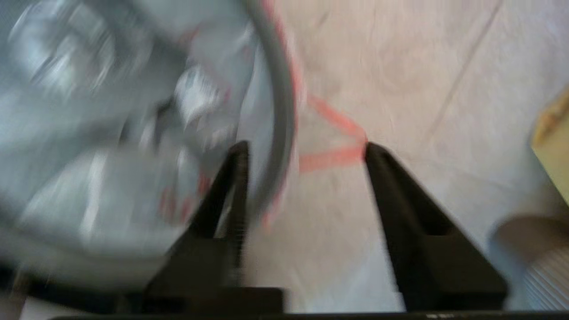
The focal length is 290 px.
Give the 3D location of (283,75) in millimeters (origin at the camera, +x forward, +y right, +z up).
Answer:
(193, 1, 58)

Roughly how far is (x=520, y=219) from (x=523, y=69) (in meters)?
0.273

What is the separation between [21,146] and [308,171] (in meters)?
0.376

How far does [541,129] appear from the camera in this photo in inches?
17.71

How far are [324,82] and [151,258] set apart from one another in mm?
338

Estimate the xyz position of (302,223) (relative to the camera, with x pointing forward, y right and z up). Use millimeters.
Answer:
(543, 36, -115)

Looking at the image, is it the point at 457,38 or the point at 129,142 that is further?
the point at 457,38

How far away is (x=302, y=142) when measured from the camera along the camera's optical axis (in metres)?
0.482

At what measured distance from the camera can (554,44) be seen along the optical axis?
0.415 metres

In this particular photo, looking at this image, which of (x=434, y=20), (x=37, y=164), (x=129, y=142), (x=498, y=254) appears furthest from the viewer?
(x=498, y=254)

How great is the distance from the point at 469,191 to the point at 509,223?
104 mm

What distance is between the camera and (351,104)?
45.5 cm

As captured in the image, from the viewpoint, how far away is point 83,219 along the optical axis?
224 millimetres

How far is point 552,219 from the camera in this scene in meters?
0.514

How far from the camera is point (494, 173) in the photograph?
49.8 centimetres

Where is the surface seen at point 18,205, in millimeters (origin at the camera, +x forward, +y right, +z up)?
(214, -197, -32)

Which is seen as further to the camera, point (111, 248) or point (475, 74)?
point (475, 74)

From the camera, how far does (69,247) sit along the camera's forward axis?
0.221 m

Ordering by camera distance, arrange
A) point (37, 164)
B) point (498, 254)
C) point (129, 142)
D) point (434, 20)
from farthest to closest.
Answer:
point (498, 254), point (434, 20), point (129, 142), point (37, 164)

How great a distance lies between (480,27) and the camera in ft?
1.334

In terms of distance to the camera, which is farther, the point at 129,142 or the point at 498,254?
the point at 498,254

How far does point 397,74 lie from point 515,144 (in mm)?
245

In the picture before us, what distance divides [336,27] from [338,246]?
1.281 feet
